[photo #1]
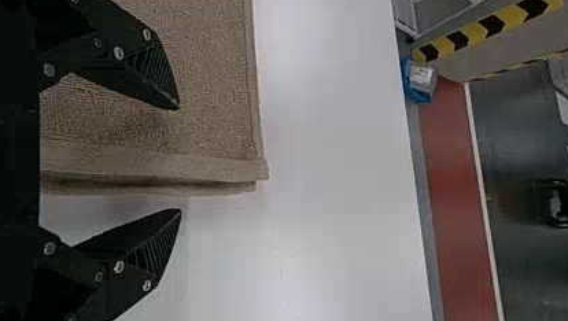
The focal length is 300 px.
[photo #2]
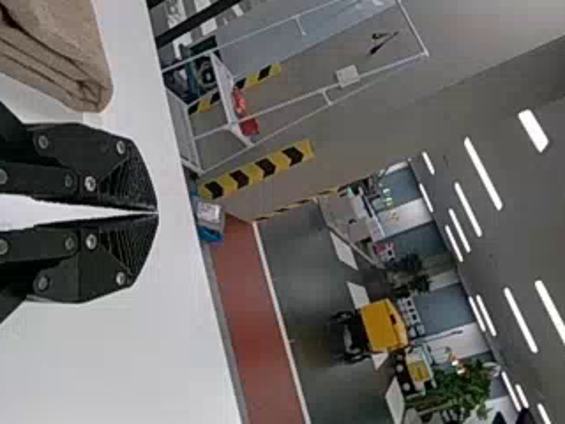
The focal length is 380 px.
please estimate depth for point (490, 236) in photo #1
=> about 2.52 metres
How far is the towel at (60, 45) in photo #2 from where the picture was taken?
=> about 0.37 metres
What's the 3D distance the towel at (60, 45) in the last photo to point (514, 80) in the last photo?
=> about 2.50 metres
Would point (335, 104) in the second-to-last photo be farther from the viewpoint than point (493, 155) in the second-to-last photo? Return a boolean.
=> false
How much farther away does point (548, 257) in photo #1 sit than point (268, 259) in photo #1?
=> about 3.18 metres
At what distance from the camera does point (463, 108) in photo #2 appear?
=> about 2.37 metres
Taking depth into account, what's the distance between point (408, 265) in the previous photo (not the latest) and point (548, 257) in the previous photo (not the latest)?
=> about 4.37 metres
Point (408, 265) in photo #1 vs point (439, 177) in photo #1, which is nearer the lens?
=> point (408, 265) in photo #1
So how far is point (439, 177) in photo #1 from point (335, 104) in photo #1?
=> about 2.10 metres
